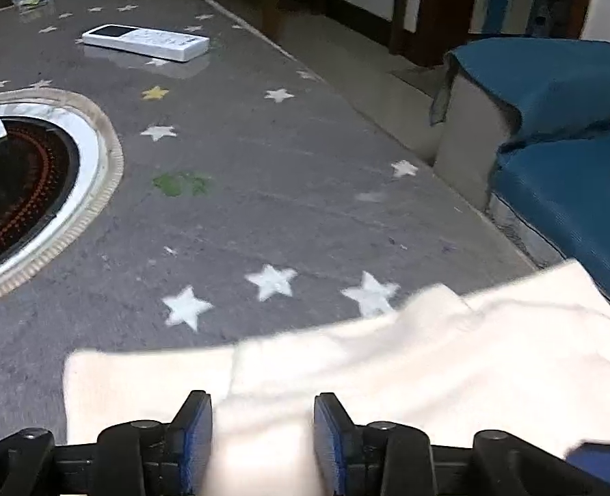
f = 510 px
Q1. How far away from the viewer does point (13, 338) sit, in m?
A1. about 0.216 m

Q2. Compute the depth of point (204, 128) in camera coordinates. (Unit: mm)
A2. about 374 mm

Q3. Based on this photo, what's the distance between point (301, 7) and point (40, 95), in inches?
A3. about 115.1 in

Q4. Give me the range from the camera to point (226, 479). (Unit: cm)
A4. about 15.7 cm

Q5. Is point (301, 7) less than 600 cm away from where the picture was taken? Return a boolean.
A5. true

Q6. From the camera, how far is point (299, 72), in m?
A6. about 0.471 m

